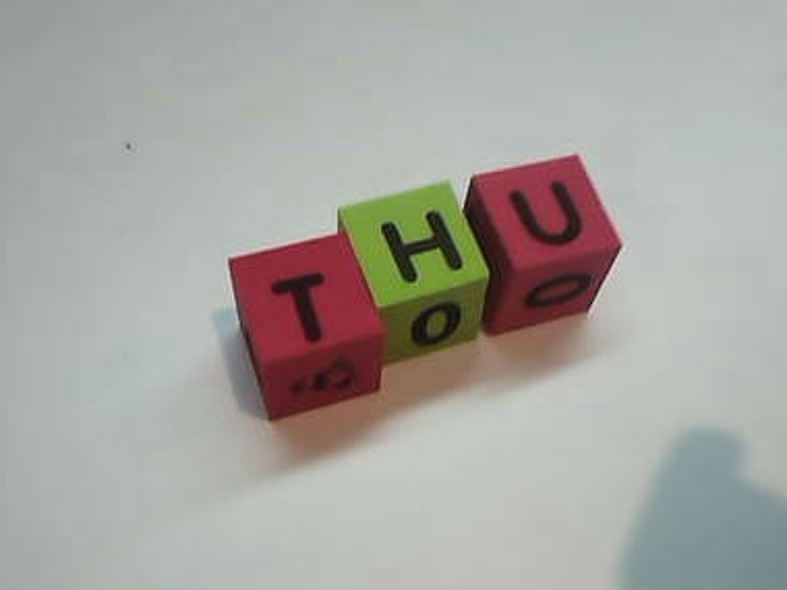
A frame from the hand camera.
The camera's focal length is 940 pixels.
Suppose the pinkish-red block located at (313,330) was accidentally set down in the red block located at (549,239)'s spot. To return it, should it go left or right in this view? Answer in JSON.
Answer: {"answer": "left"}
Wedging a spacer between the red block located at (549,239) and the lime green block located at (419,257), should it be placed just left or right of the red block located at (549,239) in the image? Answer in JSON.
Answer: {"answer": "left"}
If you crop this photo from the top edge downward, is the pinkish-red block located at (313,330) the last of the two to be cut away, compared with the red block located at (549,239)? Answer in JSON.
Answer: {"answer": "yes"}
